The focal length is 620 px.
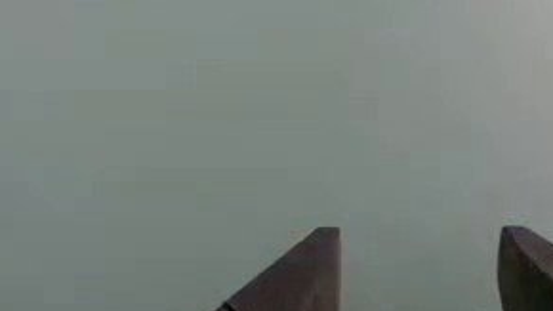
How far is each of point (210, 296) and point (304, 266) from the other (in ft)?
0.145

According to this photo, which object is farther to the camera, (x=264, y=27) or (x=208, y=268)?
(x=264, y=27)

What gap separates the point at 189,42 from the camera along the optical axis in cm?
15.5

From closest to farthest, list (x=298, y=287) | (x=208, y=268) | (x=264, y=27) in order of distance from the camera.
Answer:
(x=298, y=287)
(x=208, y=268)
(x=264, y=27)

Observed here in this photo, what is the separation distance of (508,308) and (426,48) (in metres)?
0.076

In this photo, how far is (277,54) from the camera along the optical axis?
154 millimetres

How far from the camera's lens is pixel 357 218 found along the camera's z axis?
0.134m

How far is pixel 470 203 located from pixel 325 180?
33mm

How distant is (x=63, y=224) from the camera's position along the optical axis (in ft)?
0.440

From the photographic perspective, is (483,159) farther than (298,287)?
Yes

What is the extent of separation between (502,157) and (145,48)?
3.49 inches

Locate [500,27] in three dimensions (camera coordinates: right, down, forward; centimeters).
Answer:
(6.0, -3.4, 15.8)

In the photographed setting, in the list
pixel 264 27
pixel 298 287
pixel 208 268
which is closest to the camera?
pixel 298 287

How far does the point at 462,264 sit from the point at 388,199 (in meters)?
0.022

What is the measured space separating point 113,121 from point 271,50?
4.0 centimetres

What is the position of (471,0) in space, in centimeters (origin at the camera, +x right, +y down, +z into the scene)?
(5.3, -4.2, 16.2)

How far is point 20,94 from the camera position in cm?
14.8

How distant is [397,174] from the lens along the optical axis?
0.139 m

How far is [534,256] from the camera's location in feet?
0.292

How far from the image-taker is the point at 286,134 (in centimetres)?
14.4

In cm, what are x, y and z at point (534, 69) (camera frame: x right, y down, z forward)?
(6.7, -2.2, 15.3)

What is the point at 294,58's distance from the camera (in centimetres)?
15.3

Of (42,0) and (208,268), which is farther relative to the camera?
(42,0)
